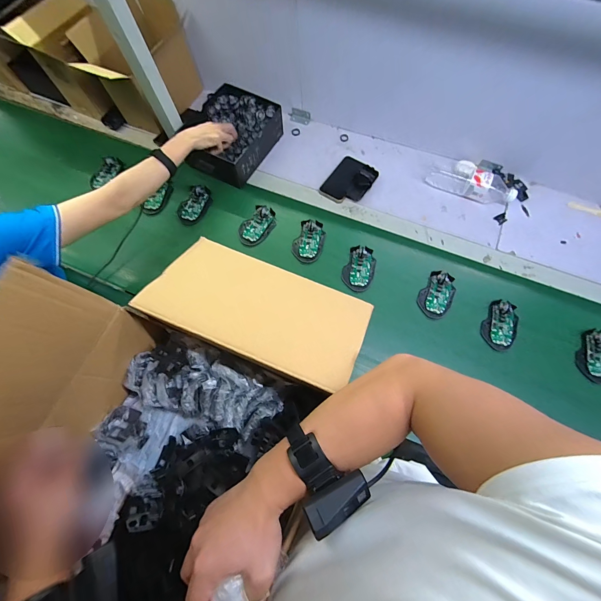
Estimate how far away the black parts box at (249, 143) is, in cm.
83.9
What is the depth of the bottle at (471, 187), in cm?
78.8
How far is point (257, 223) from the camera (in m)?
0.761
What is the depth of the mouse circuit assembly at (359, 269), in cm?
72.5
